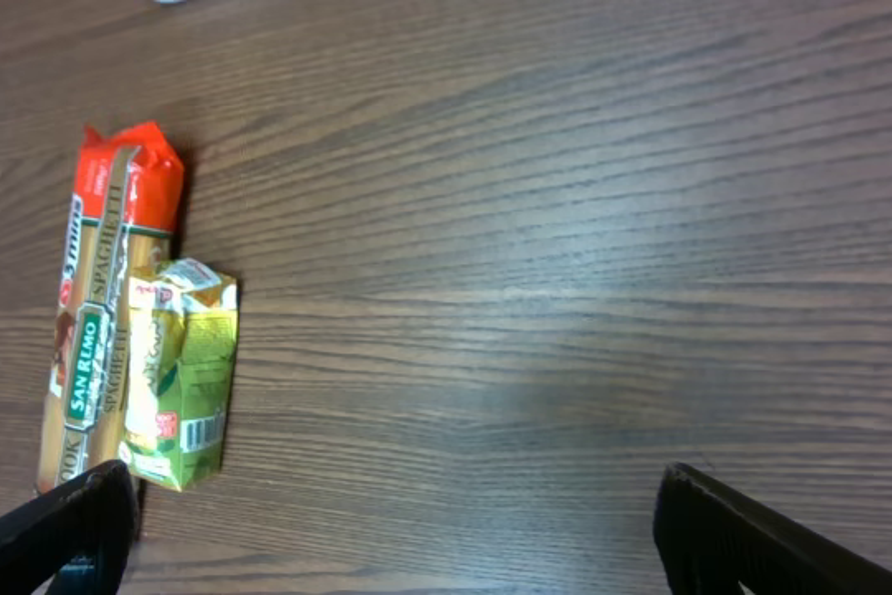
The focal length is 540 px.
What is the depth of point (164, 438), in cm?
31.5
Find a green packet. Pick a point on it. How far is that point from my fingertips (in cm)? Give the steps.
Where the fingertips would meet: pixel (392, 491), depth: about 9.5 cm
Green packet: pixel (184, 298), depth: about 32.2 cm
Ahead = object depth - fingertip depth = 32.2 - 9.5 = 22.7 cm
Right of the fingertips: about -12.6 cm
Down from the fingertips: about -3.3 cm
Straight-line distance = sqrt(ahead^2 + right^2 + down^2) = sqrt(22.7^2 + (-12.6)^2 + (-3.3)^2) = 26.2 cm
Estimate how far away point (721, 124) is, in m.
0.262
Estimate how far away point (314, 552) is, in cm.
33.1
